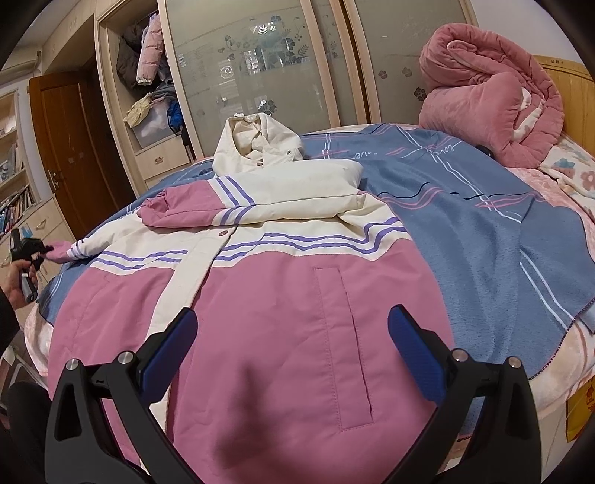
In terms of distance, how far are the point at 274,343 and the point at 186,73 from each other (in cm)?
139.0

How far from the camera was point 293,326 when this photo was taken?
16.3 centimetres

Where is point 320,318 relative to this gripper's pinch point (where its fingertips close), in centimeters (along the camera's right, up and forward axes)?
(1.9, -2.0, 3.6)

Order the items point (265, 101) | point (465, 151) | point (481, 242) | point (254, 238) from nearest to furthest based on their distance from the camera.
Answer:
point (481, 242) < point (254, 238) < point (465, 151) < point (265, 101)

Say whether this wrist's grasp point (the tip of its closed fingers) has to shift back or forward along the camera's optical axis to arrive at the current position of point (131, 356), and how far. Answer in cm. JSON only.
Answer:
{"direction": "back", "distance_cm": 6.8}

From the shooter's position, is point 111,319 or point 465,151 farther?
point 465,151

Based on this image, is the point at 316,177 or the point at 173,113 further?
the point at 173,113

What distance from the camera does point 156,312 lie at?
0.217 m

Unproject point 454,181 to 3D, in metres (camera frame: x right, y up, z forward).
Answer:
(0.318, 0.120, 0.358)

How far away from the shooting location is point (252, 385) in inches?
5.24

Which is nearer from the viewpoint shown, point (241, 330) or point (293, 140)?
point (241, 330)

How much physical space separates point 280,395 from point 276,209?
23.5 centimetres

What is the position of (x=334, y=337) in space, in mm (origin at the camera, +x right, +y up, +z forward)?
(29, -68, 153)

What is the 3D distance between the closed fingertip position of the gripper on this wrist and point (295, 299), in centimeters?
5.2

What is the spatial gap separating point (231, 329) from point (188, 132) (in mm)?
1303

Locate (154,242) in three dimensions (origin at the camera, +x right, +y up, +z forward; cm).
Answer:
(-24.6, -0.1, 35.1)

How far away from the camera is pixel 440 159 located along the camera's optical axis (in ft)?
1.529

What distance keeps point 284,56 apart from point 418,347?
4.165 ft

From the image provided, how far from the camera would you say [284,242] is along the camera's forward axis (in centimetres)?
25.1

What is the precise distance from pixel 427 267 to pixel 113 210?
8.574ft

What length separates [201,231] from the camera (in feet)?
1.174

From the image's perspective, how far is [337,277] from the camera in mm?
193

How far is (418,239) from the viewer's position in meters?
0.242

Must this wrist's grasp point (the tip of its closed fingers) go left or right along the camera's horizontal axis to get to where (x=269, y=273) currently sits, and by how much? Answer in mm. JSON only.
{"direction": "left", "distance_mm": 24}

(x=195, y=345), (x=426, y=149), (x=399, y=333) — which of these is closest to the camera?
(x=399, y=333)

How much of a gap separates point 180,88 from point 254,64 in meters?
0.442

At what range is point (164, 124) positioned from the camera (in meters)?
1.148
